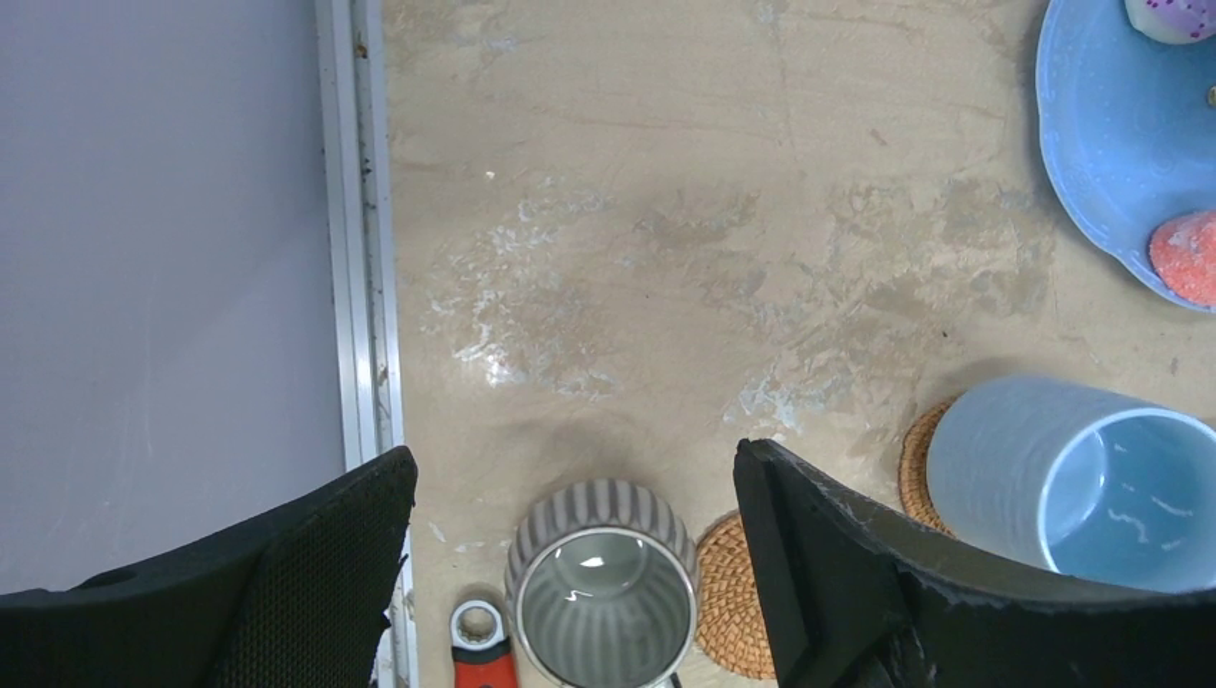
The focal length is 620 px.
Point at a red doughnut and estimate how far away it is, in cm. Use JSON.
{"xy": [1183, 237], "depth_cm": 34.6}
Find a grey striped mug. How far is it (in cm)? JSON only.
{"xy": [601, 562], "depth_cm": 36.0}
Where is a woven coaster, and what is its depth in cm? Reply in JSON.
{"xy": [732, 634], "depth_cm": 36.7}
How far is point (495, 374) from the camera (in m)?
0.352
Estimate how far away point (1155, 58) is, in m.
0.364
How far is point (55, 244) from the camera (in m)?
0.191
